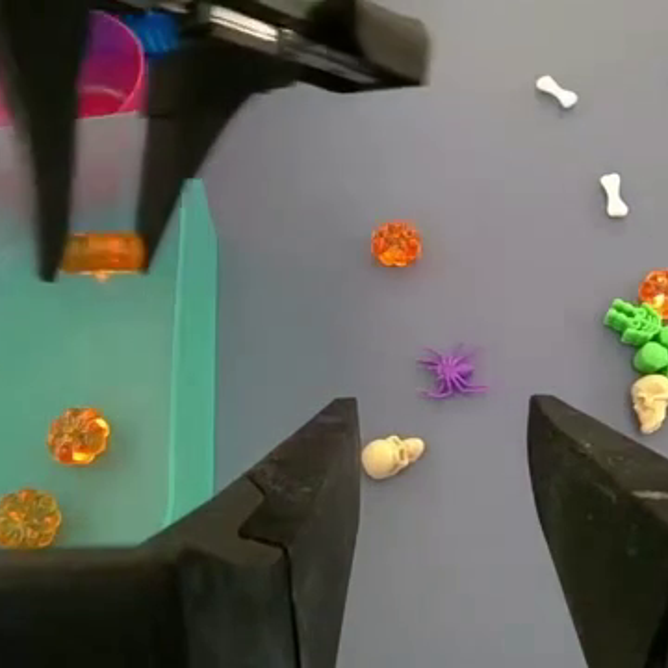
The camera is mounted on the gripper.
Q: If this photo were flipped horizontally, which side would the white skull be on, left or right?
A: left
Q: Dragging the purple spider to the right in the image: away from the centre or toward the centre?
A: away from the centre
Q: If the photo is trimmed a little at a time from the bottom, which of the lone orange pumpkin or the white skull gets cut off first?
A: the white skull
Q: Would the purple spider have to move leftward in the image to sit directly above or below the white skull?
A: no
